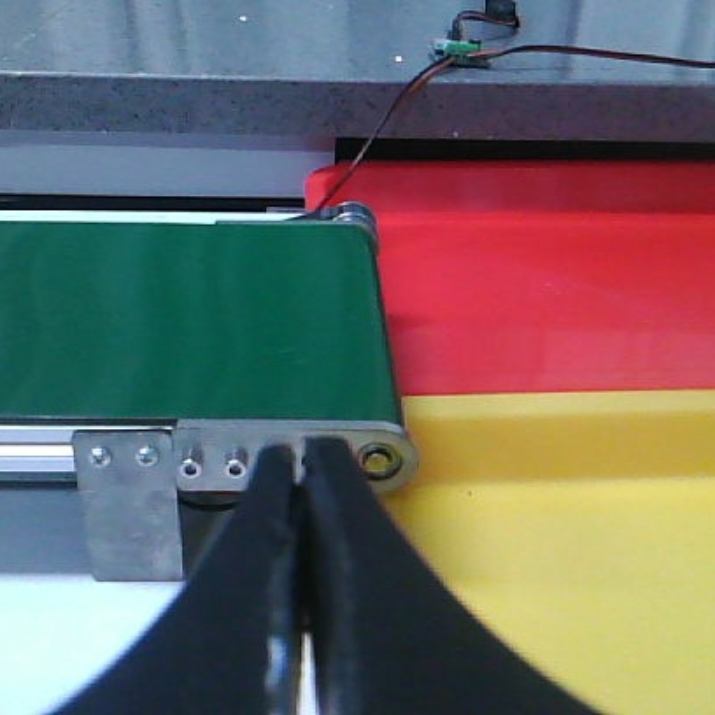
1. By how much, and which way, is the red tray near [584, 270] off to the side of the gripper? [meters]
0.168 m right
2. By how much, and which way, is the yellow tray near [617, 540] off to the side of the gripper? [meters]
0.118 m right
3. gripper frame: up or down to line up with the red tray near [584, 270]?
down
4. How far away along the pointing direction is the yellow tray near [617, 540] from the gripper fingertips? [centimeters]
17.8 cm
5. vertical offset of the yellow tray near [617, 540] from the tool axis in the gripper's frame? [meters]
0.140 m down
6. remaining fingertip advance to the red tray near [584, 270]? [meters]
0.395 m
